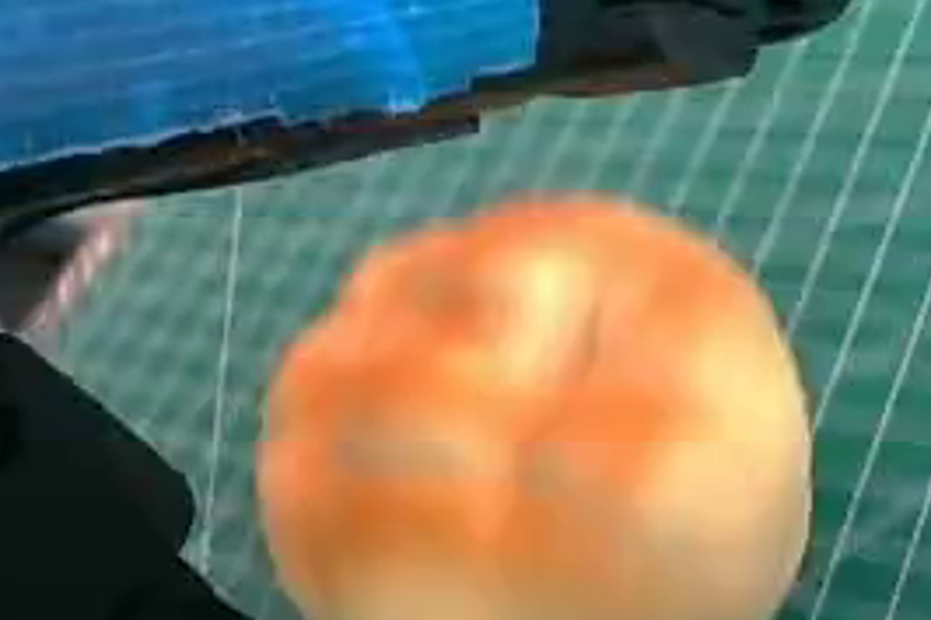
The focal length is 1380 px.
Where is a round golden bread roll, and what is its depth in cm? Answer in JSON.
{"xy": [533, 460], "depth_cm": 16.3}
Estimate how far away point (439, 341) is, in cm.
17.6
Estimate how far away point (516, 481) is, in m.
0.163
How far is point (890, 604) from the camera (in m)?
0.182
